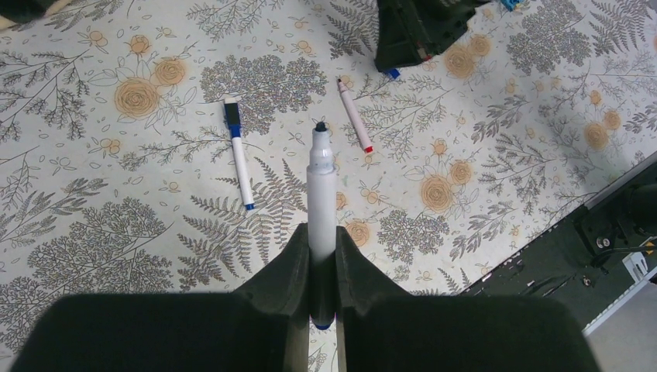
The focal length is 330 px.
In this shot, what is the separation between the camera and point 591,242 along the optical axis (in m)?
0.407

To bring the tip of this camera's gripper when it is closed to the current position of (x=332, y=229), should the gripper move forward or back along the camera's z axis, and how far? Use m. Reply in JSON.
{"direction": "back", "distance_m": 0.041}

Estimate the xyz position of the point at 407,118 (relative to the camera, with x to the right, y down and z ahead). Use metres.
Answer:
(0.088, -0.081, 0.383)

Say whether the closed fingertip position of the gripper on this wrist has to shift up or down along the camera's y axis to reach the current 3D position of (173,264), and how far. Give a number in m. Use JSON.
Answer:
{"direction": "down", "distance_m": 0.050}

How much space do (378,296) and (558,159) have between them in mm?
455

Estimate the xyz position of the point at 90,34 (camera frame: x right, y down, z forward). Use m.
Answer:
(-0.231, -0.149, 0.317)

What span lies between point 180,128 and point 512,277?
1.304ft

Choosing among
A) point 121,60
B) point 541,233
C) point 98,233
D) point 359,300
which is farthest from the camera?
point 541,233

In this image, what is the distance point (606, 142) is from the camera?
0.448 metres

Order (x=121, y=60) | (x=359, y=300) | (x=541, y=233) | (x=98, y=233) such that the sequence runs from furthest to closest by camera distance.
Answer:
(x=541, y=233), (x=121, y=60), (x=98, y=233), (x=359, y=300)

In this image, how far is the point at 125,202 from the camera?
0.303 metres

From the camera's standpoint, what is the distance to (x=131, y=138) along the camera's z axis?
31.2 cm

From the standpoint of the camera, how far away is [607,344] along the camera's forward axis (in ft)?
1.304

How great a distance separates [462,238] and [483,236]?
29 mm

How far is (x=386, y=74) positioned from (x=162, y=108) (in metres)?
0.243

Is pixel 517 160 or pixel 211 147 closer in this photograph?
pixel 211 147

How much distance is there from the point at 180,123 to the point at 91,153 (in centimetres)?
8.2

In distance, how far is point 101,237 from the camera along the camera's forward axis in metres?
0.294

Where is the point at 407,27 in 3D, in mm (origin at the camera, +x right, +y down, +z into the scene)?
(68, -143, 292)

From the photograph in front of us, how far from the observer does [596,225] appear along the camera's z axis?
411 millimetres

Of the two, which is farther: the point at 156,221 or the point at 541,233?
the point at 541,233

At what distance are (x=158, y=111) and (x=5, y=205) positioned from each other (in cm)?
14.7

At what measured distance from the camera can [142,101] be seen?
0.319 m

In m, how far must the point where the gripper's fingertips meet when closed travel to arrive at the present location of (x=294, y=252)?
0.042

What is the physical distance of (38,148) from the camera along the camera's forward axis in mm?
293

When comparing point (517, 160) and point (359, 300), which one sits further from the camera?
point (517, 160)

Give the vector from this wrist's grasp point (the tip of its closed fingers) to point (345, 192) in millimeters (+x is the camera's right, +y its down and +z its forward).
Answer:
(19, -16, 204)
